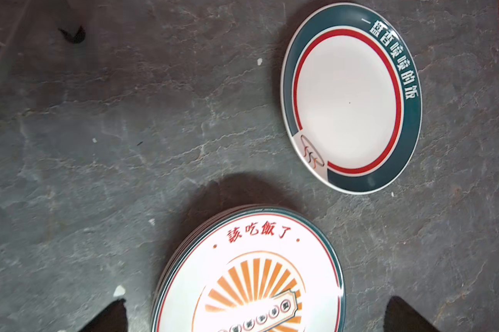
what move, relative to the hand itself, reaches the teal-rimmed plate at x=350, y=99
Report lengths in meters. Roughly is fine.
right by 0.12 m, up by 0.01 m, forward by 0.25 m
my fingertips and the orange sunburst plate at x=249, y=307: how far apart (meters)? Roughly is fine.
0.16 m
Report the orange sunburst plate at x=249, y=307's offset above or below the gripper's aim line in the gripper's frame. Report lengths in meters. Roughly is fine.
down by 0.13 m
